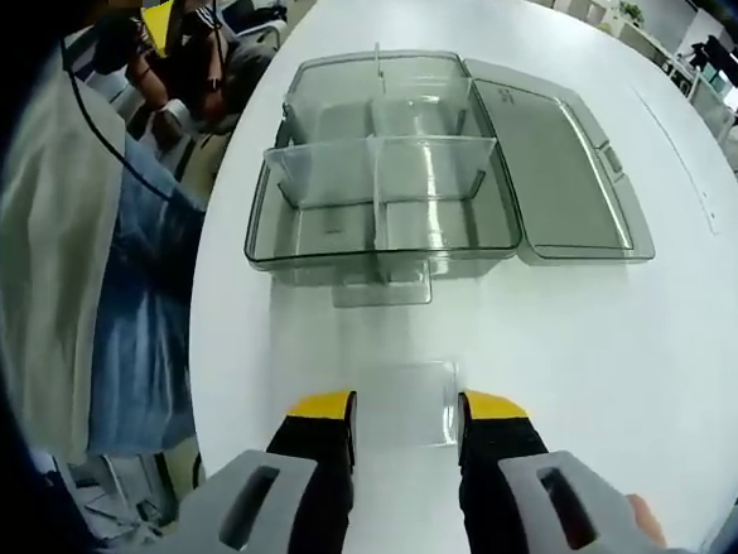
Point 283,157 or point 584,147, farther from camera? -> point 584,147
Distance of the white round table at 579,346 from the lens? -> 11.8 centimetres
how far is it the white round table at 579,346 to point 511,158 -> 12.7 centimetres
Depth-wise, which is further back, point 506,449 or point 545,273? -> point 545,273
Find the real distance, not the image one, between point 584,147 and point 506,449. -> 22.2 centimetres
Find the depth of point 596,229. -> 12.4 centimetres
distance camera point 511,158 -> 14.3 centimetres
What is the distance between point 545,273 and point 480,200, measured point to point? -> 6.0 centimetres
